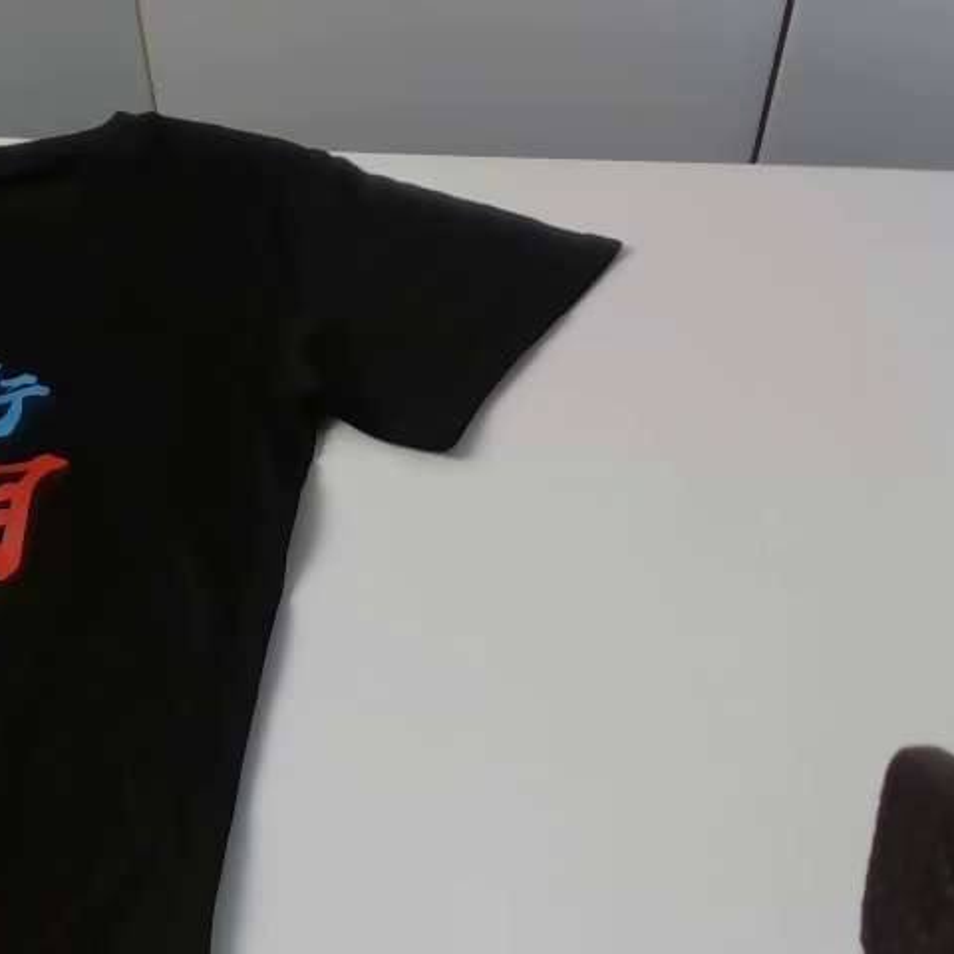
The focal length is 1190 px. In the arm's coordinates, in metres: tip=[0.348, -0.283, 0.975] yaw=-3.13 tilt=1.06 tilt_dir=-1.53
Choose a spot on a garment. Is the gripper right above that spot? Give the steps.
Garment: pixel (28, 396)
Where the gripper would land: below the image
Offset right in the image ≈ -0.165 m
Offset up in the image ≈ 0.315 m
Image right, in the arm's axes = (cos(yaw), sin(yaw)) = (cos(-3.13), sin(-3.13)) = (-1.000, -0.012)
Image up, in the arm's axes = (-sin(yaw), cos(yaw)) = (0.012, -1.000)
Move = offset right * image right + offset up * image up = -0.165 * (-1.000, -0.012) + 0.315 * (0.012, -1.000) = (0.169, -0.313) m
Target = tip + move = (0.348, -0.283) + (0.169, -0.313) = (0.517, -0.596) m
Distance to move = sqrt(0.169^2 + (-0.313)^2) = 0.356 m
Lined up (within 0.02 m)? 0.356 >= 0.02, so no
